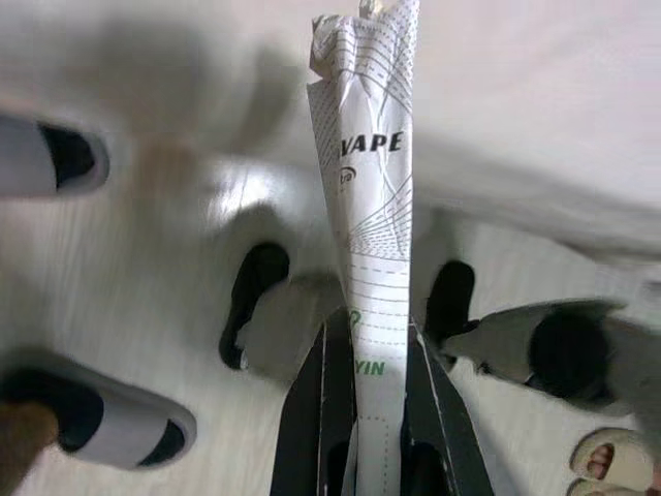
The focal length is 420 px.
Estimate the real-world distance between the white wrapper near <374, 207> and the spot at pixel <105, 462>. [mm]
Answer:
They're about 660 millimeters apart.
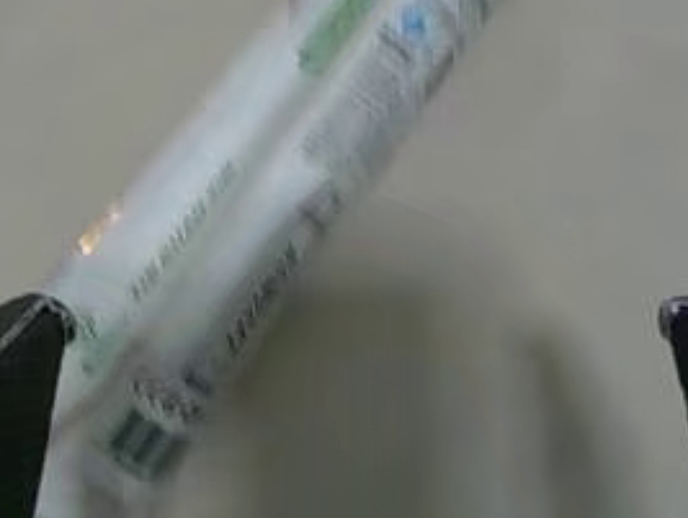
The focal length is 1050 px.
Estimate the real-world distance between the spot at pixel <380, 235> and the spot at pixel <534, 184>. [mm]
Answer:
They're about 32 millimeters apart.
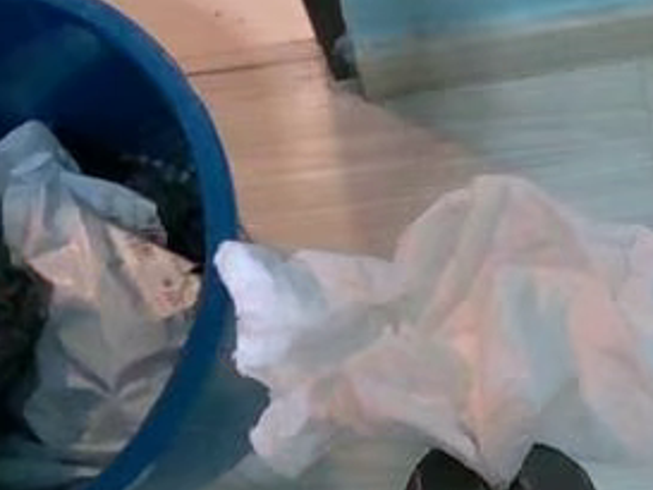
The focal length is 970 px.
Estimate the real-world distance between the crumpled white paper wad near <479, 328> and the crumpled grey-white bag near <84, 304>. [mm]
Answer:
They're about 491 millimeters apart.
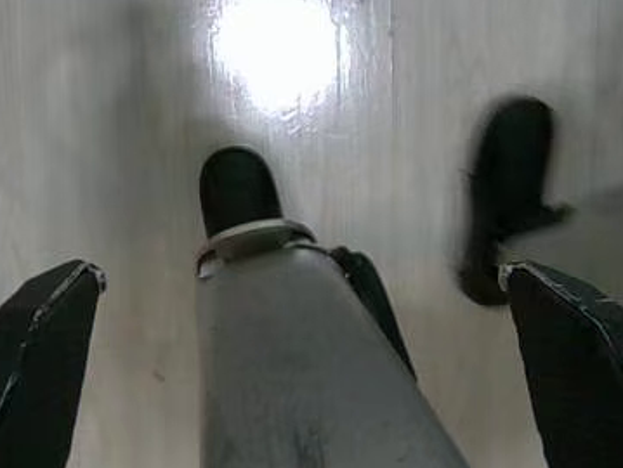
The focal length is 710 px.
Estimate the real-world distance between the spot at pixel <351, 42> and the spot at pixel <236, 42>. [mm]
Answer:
They're about 99 millimeters apart.
